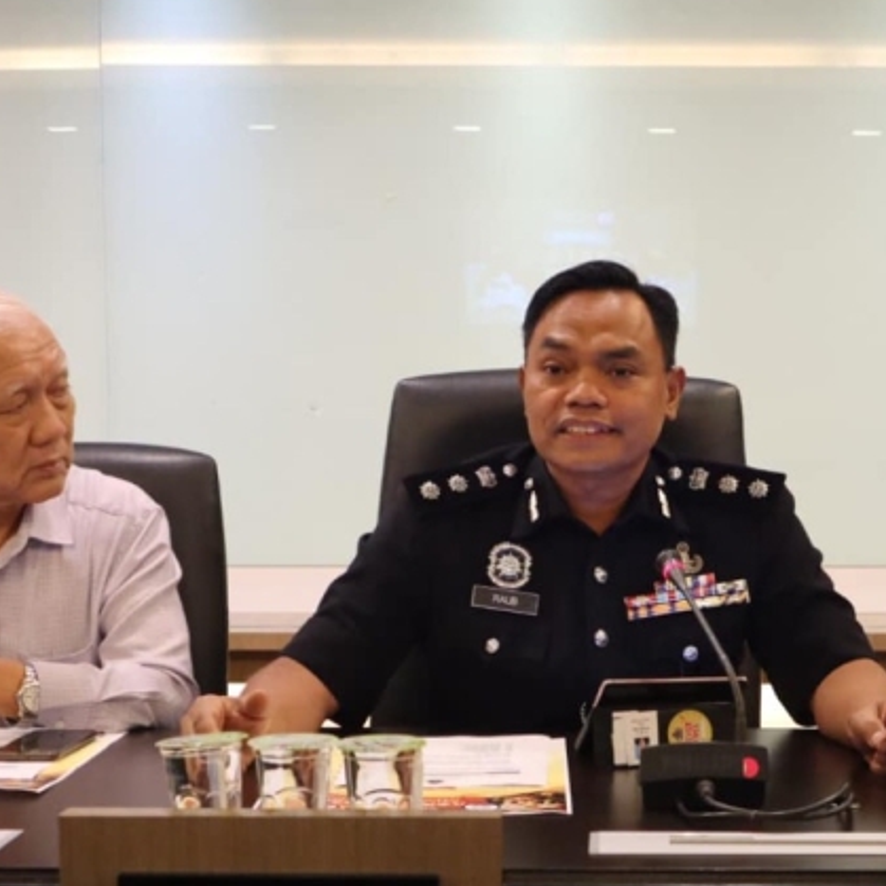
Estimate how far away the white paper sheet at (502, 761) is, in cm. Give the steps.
Edges: (423, 762), (565, 760)
Real span across the view ≈ 13.7 cm
Apparent span = sqrt((565 - 423)^2 + (762 - 760)^2) = 142 px
Focal length ≈ 1640 px
Depth = focal length * real span / apparent span = 1640 * 13.7 / 142 = 158.2 cm
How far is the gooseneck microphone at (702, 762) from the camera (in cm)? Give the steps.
Edges: (678, 560), (668, 804)
Real span across the view ≈ 20.5 cm
Apparent span = sqrt((678 - 668)^2 + (804 - 560)^2) = 244 px
Depth = focal length * real span / apparent span = 1640 * 20.5 / 244 = 137.8 cm
